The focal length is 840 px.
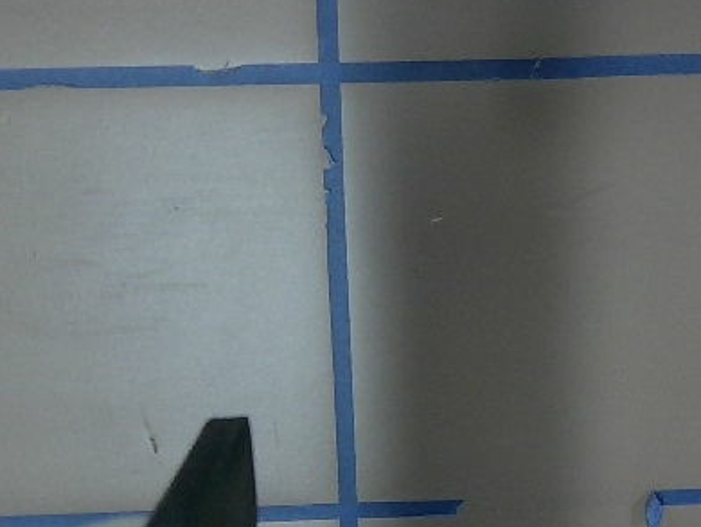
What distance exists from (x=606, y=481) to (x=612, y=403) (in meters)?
0.05

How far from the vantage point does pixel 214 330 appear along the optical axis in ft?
1.44

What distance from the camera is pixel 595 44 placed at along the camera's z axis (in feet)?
1.26

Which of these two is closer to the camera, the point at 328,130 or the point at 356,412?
the point at 328,130

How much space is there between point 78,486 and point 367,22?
28.8 centimetres

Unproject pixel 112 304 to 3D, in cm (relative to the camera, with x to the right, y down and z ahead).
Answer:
(-11.8, 2.0, 43.8)

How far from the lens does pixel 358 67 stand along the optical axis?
15.58 inches

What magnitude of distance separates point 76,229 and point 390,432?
18.9 cm

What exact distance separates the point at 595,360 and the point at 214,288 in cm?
19.9

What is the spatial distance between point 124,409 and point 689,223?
1.001 feet

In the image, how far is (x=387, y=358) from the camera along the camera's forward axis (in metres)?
0.44

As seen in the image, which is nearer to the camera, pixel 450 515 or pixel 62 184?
pixel 62 184

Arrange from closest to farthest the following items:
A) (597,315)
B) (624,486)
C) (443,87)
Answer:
(443,87) < (597,315) < (624,486)

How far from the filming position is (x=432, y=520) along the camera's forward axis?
466mm

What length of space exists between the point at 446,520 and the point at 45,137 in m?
0.29

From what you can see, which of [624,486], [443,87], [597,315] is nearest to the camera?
[443,87]

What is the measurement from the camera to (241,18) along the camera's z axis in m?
0.39

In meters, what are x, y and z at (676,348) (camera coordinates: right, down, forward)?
(0.170, 0.045, 0.427)

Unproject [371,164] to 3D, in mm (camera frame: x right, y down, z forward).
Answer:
(10, -48, 409)

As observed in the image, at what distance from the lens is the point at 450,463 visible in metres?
0.46

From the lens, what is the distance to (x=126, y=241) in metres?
0.43

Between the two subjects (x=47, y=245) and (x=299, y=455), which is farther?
(x=299, y=455)

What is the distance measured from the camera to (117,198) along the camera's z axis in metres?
0.42
